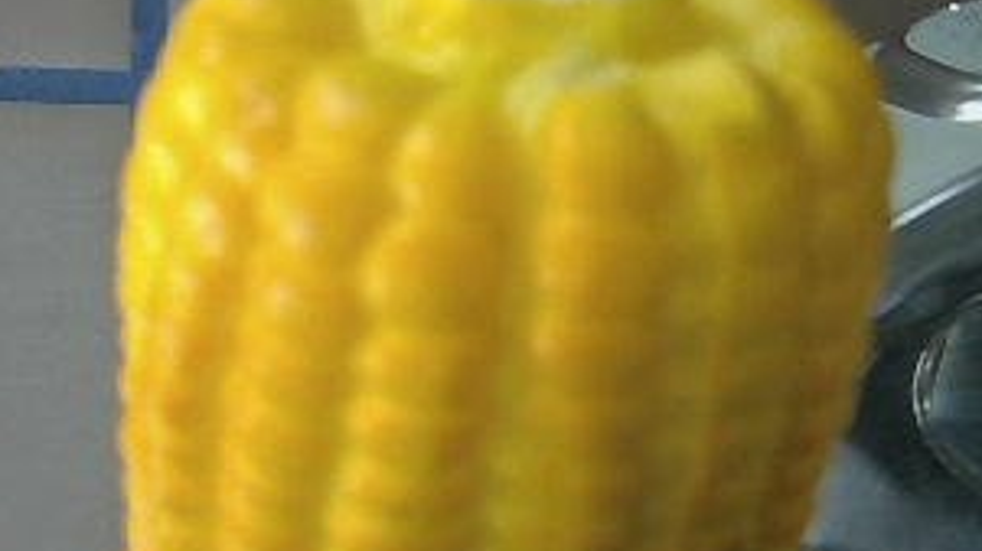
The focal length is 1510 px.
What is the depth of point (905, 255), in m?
0.27
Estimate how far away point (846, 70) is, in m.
0.10
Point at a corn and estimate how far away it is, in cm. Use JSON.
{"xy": [507, 229], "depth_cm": 8.7}
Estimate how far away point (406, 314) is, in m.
0.09
